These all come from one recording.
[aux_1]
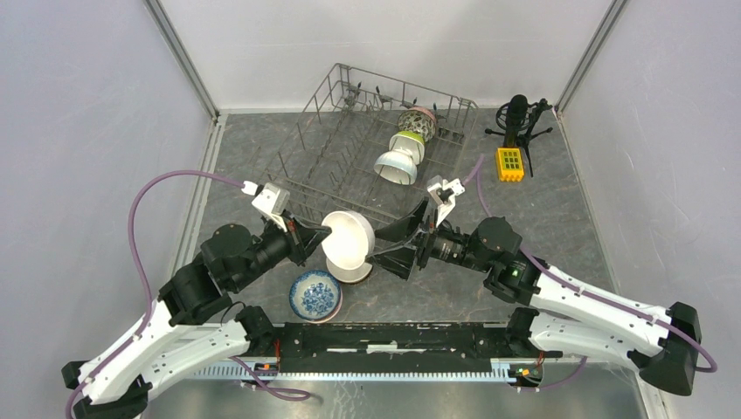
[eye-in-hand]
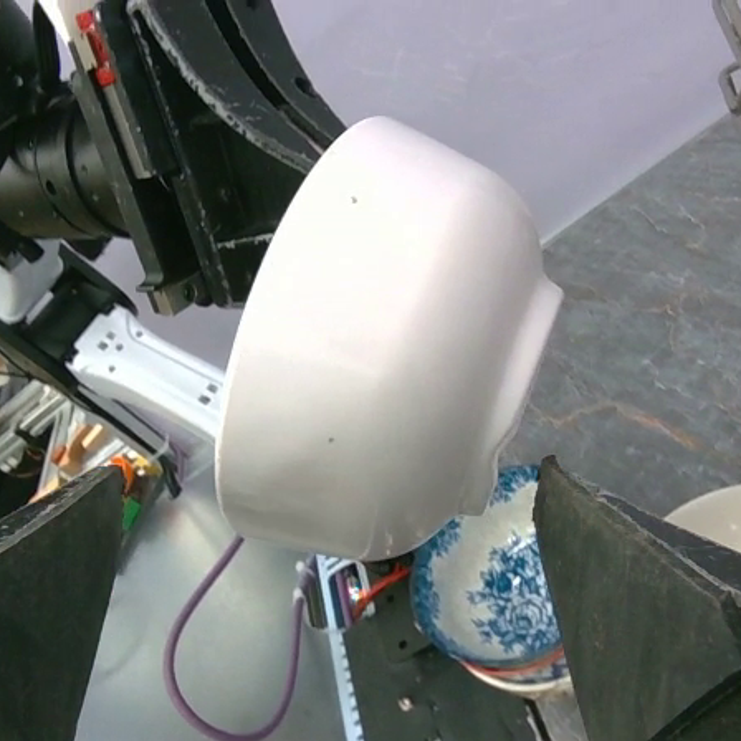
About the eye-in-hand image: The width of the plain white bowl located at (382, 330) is 59 millimeters.
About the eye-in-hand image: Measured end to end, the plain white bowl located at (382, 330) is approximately 89 millimeters.
